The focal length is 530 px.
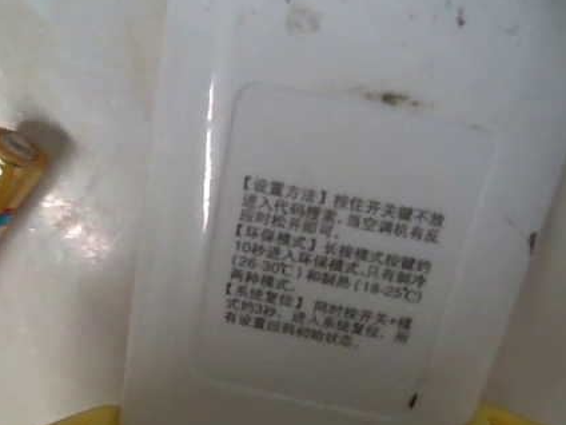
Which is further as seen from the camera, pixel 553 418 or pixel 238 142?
pixel 553 418

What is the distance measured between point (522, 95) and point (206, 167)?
0.04m

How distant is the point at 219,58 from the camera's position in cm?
6.7

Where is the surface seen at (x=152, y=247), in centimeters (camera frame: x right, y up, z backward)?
(-1.8, -0.5, -7.4)

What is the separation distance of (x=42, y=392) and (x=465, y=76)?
9.0 centimetres

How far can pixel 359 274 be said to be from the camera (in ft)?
0.23

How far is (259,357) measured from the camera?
0.245ft

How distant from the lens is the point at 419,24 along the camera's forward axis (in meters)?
0.07

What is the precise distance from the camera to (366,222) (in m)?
0.07

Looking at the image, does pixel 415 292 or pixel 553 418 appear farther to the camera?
pixel 553 418

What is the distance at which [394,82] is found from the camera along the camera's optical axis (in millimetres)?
66

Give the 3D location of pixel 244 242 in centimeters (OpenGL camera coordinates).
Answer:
(-0.5, -0.4, -7.1)

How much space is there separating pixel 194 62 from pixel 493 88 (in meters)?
0.04

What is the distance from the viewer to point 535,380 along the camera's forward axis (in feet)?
0.30

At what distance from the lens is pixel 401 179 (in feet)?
0.22

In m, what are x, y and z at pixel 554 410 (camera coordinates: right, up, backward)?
(0.049, -0.036, -0.093)

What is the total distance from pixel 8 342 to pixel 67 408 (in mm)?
17

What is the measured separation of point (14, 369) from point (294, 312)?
0.192 ft

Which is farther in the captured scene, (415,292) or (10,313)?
(10,313)

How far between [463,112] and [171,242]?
4.2cm

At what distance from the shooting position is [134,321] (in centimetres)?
7.7
